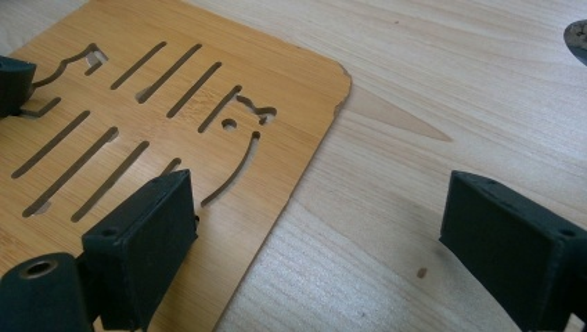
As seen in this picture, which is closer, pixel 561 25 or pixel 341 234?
pixel 341 234

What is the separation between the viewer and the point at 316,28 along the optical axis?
0.511 ft

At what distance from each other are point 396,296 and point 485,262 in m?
0.031

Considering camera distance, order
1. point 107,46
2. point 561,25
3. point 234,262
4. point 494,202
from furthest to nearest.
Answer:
point 561,25 > point 107,46 > point 234,262 > point 494,202

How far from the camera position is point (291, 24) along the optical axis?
15.6cm

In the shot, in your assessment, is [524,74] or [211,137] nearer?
[211,137]

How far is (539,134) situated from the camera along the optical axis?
0.422 ft

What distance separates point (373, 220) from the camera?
0.107m

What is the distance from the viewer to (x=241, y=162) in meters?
0.115

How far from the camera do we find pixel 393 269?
9.9 cm

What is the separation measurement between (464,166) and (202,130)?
0.106 meters

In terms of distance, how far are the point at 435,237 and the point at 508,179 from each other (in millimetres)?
42

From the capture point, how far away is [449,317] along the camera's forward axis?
0.093m

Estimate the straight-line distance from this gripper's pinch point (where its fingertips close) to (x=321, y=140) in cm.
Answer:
2.1

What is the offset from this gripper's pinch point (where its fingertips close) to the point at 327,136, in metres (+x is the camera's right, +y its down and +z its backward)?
(0.006, -0.021, -0.011)

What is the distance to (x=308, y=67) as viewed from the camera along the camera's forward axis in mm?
137

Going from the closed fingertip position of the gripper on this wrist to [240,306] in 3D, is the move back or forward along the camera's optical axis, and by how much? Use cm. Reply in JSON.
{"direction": "back", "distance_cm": 2.1}

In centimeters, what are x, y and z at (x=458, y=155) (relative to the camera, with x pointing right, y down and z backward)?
(6.8, -0.4, -12.2)

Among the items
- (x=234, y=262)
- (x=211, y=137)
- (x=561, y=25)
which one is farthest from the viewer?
(x=561, y=25)

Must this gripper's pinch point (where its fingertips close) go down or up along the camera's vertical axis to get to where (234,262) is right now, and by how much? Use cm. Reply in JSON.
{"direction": "down", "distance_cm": 2.3}

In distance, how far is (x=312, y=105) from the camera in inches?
4.99

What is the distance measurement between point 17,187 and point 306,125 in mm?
107

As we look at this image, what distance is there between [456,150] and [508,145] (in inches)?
0.93

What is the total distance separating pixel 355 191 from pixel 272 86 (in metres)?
0.058

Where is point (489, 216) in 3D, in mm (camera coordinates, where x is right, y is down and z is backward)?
(48, 12, -73)

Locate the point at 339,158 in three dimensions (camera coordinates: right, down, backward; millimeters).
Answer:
(19, -3, -119)
